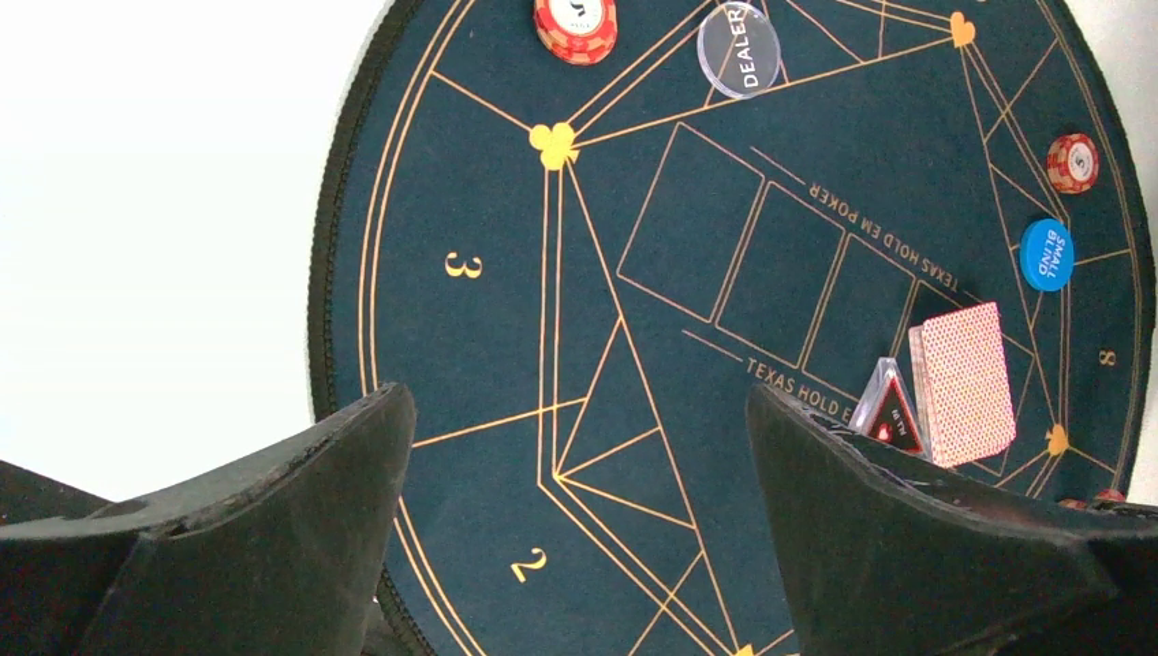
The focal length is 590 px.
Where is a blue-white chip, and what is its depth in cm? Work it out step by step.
Position in the image: (1048, 242)
Opposite edges: (1046, 219), (1046, 291)
Span in the image = 291 - 219 = 72 px
Actual span ≈ 5.0 cm
Depth = focal length · actual span / span in the image = 590 · 5.0 / 72 = 41.0 cm
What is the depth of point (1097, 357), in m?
0.429
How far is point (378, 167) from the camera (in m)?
0.252
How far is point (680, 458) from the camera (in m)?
0.306
